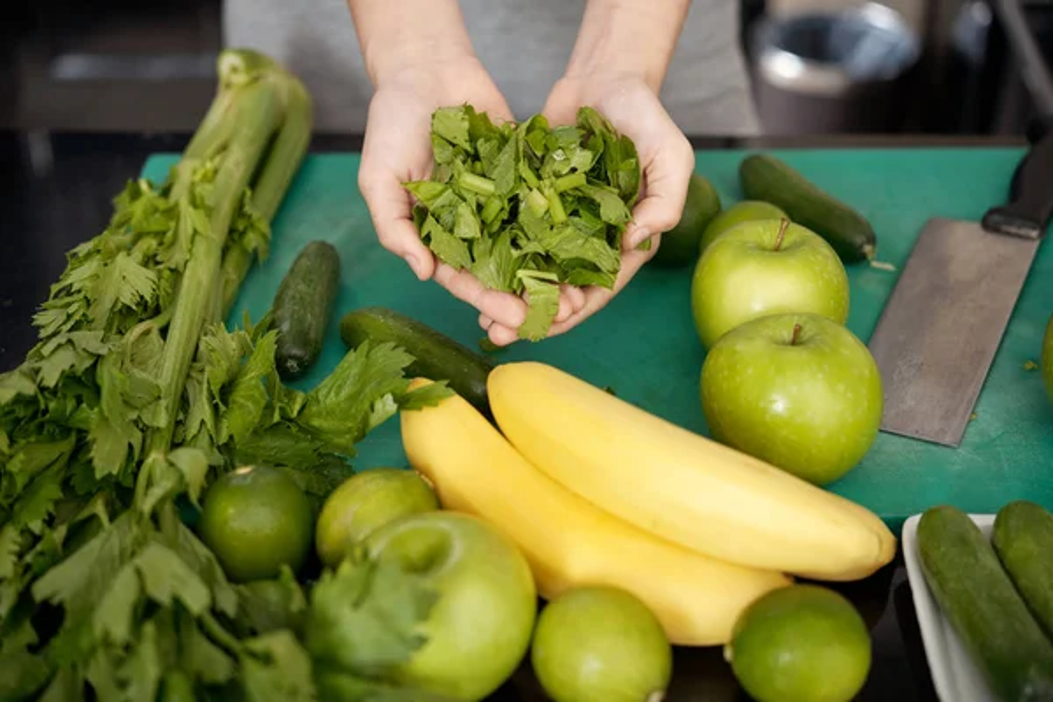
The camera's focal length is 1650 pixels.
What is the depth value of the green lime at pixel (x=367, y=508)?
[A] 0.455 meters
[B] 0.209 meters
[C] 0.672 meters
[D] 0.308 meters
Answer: C
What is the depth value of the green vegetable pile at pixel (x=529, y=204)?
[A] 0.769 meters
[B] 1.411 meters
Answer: A
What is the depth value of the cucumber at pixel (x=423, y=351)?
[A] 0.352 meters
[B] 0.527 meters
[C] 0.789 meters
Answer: C
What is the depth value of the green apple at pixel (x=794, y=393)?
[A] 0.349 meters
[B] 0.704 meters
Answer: B
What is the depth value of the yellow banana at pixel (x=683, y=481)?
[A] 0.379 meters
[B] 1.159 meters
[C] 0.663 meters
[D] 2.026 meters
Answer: C
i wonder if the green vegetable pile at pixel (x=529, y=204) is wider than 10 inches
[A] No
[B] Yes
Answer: A
